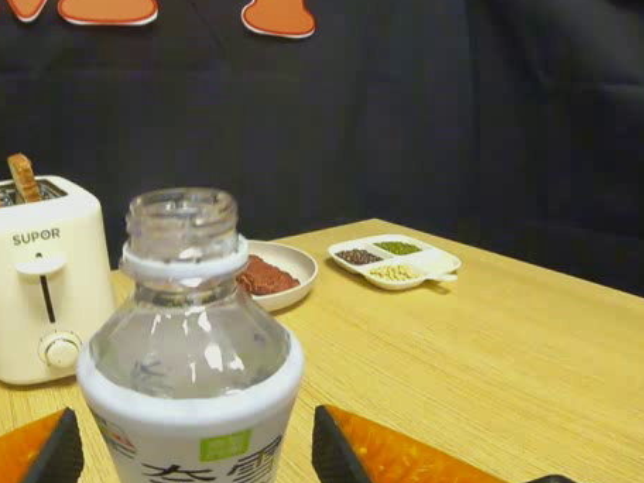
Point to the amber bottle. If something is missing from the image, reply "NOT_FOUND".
NOT_FOUND
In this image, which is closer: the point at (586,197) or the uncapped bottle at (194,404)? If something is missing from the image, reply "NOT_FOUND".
uncapped bottle at (194,404)
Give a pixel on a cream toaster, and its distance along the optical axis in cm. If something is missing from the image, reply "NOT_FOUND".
(31,291), 27 cm
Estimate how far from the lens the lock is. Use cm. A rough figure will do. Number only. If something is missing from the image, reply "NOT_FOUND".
NOT_FOUND
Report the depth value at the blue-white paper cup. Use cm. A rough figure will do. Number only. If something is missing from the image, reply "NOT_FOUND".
NOT_FOUND
